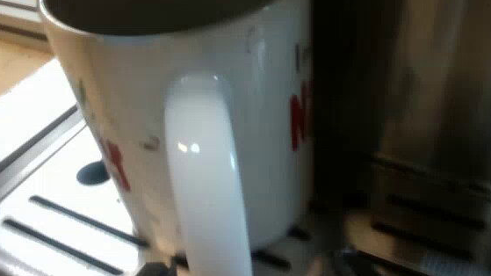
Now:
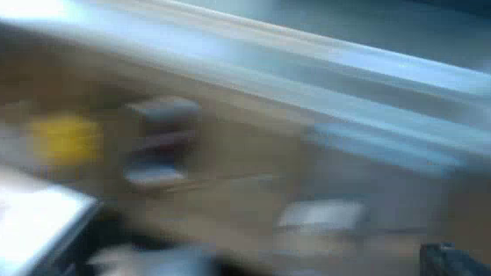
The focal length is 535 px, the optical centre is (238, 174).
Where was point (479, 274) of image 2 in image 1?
on the gripper
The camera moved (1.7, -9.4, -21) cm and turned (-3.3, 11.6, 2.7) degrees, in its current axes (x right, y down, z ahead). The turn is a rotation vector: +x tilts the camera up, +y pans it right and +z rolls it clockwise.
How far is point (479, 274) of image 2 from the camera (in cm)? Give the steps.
Match in image 1: it moves with the camera, so can't triangulate
Depth by eye: about 8.7 cm
